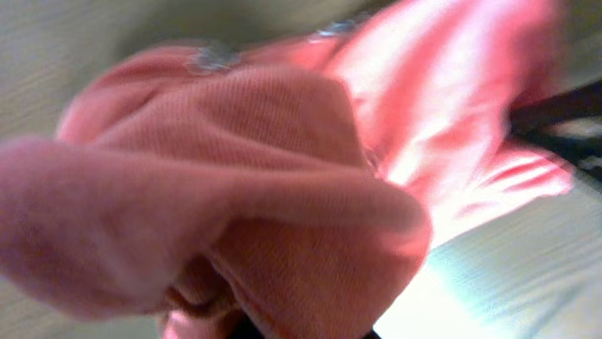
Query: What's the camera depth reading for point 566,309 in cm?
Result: It's 27.3 cm away.
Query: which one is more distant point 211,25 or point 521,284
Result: I think point 521,284.
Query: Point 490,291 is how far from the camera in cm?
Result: It's roughly 26.3 cm from the lens.
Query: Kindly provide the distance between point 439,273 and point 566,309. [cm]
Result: ~13.0 cm
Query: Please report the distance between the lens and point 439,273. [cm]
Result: Its depth is about 25.7 cm.
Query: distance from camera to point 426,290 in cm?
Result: Its depth is about 25.8 cm.
